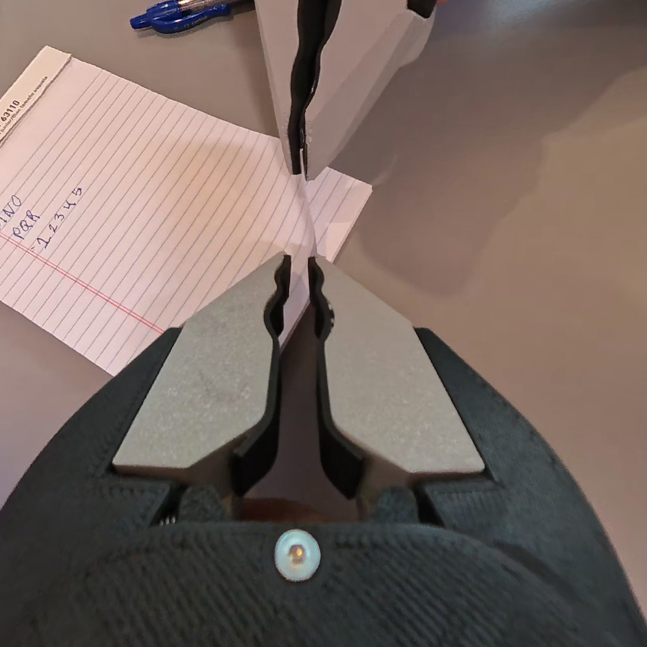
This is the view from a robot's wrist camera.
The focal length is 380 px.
Is the spot at pixel (x=262, y=459) more in the foreground than the spot at pixel (x=79, y=262)? Answer yes or no.
yes
The spot at pixel (x=352, y=288) or the spot at pixel (x=467, y=19): which one is farther away from the camera?
The spot at pixel (x=467, y=19) is further.
Where along the depth axis is the spot at pixel (x=373, y=336), counting from the camera? Round it.
Looks like 4 inches.
Distance from camera to the spot at pixel (x=295, y=185) minus distance to the spot at pixel (x=370, y=80): what is it? Round it.
Approximately 2 inches.
I'm wondering how far the spot at pixel (x=352, y=288) is from the spot at pixel (x=370, y=80). Round it.
~3 inches
How much distance lies between the spot at pixel (x=467, y=19) and the spot at pixel (x=373, y=336), point to point? Round it.
Roughly 8 inches.
